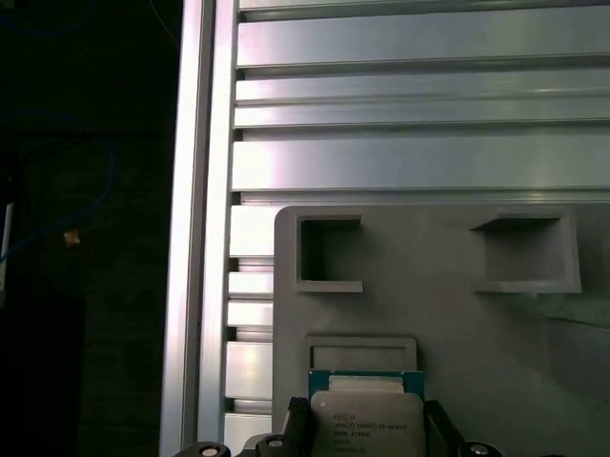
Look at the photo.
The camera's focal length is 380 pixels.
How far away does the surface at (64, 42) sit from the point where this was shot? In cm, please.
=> I'd estimate 120.0 centimeters.
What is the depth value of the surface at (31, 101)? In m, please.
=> 1.182 meters, roughly.
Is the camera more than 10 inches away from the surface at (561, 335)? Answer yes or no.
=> no
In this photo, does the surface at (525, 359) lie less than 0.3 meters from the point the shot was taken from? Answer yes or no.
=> yes
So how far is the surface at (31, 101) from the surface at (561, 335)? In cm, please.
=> Around 148.4 centimeters, point to point.
